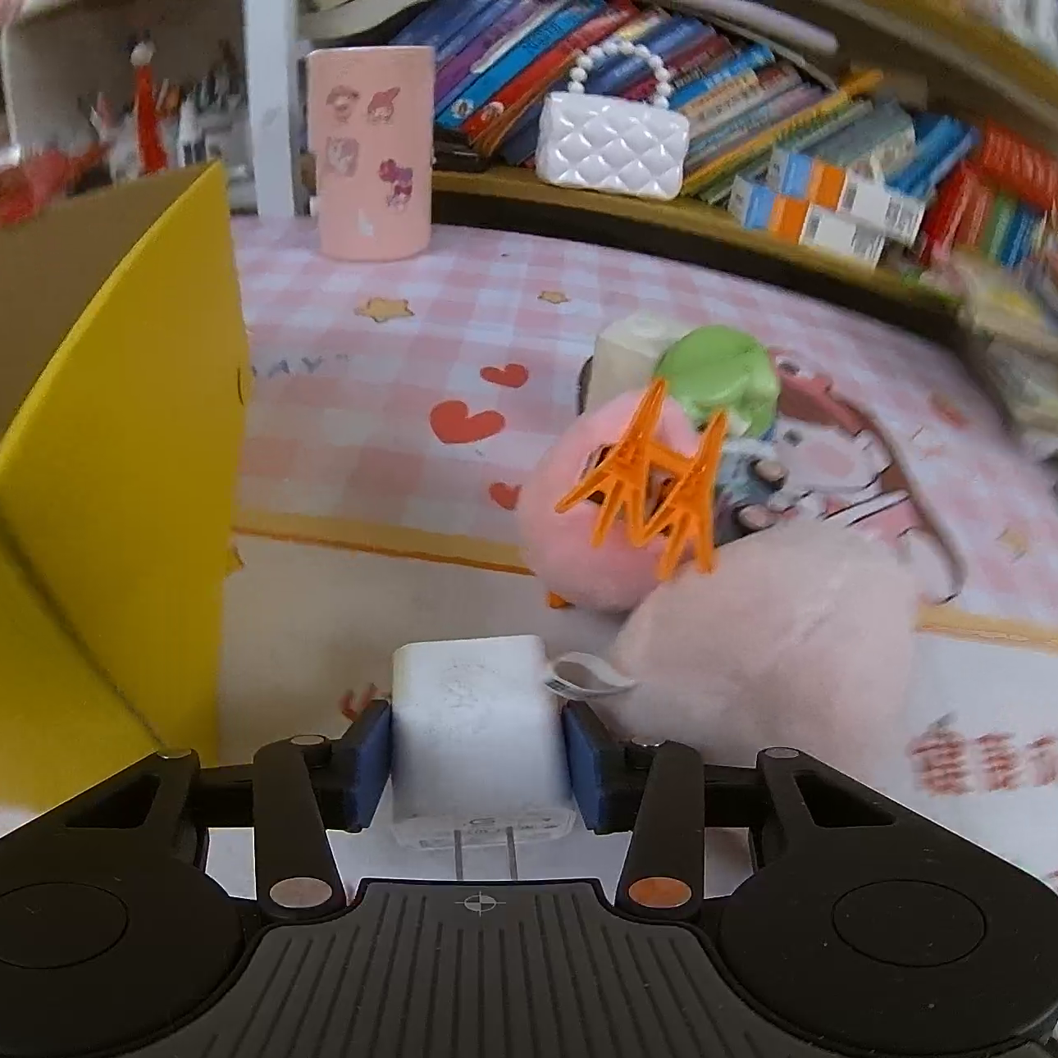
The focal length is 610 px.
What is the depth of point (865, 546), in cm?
14.2
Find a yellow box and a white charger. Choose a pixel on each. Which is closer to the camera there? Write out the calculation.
Yellow box: pixel (95, 508), depth ≈ 9.8 cm
White charger: pixel (476, 731), depth ≈ 13.4 cm
Compare the depths: 9.8 < 13.4
Answer: yellow box
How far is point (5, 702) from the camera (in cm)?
9.1
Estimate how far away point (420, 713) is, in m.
0.137
